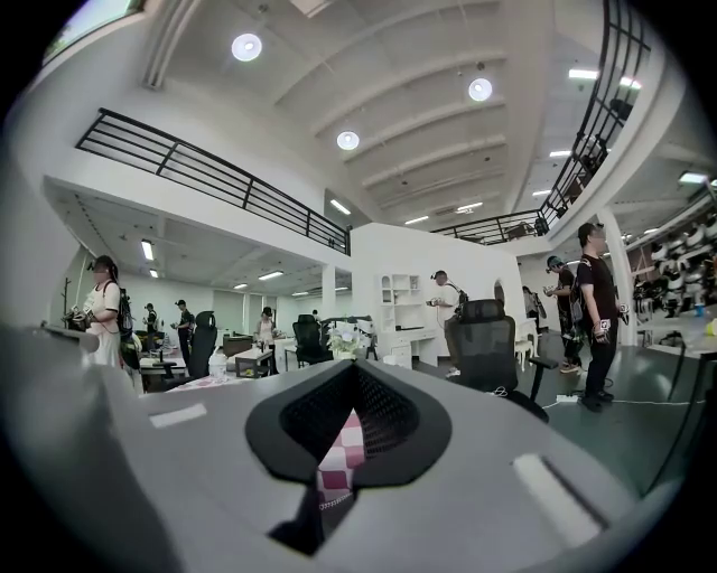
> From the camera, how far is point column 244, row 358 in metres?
2.20 m
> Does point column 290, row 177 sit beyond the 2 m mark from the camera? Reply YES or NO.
YES
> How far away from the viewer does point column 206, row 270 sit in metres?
4.12 m
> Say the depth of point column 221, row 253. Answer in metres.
3.33 m
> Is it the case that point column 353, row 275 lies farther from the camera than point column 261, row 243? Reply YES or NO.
YES
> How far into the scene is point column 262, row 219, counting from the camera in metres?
2.64 m
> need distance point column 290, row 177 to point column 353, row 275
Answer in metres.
3.05 m
